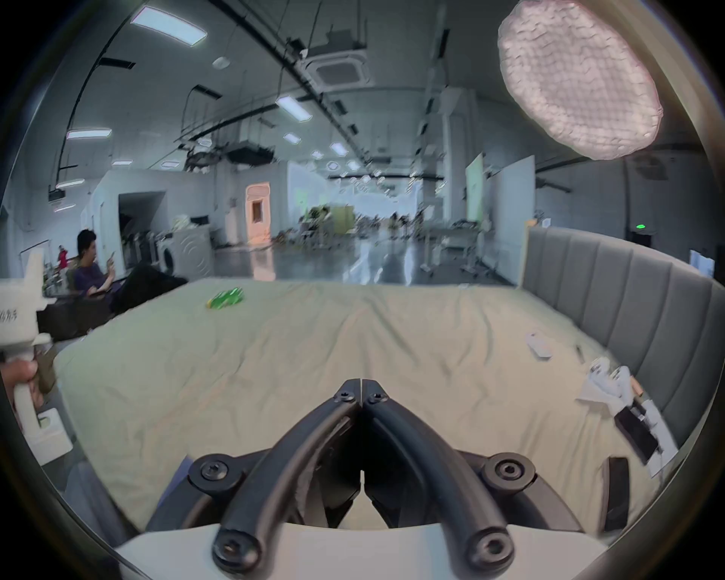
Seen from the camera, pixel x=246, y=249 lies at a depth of 5.88m.
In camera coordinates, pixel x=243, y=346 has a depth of 0.51m.
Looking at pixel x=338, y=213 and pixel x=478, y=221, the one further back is pixel x=338, y=213.
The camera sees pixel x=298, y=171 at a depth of 6.52m.
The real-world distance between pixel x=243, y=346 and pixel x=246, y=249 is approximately 6.43m.
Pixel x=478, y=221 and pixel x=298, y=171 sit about 6.10m from each other.
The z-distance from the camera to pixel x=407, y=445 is 0.06m.
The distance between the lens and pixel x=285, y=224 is 6.72m.
